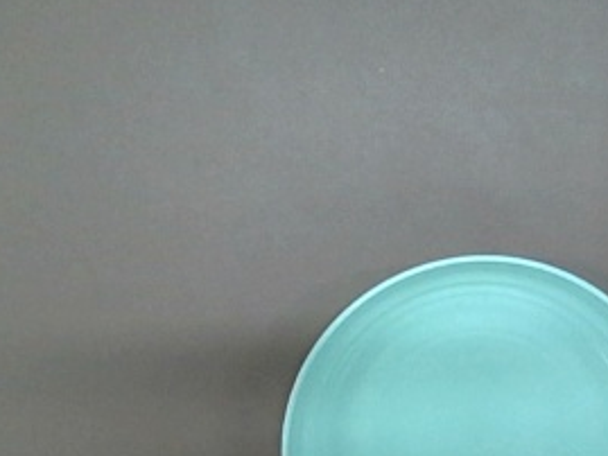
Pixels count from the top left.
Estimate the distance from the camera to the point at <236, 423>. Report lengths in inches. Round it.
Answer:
18in
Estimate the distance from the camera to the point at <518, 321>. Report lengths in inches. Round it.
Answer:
17in
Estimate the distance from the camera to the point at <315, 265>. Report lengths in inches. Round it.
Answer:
18in
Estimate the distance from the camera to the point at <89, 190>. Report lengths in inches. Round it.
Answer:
18in
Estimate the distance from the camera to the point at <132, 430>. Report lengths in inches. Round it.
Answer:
18in
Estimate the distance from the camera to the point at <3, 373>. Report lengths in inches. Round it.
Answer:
18in
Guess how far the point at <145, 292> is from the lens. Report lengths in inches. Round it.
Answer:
18in
